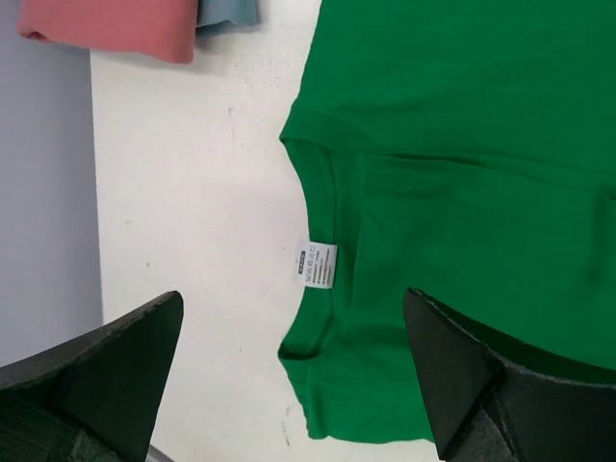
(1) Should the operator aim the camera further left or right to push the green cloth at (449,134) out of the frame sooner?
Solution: left
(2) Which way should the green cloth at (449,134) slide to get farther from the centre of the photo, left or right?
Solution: right
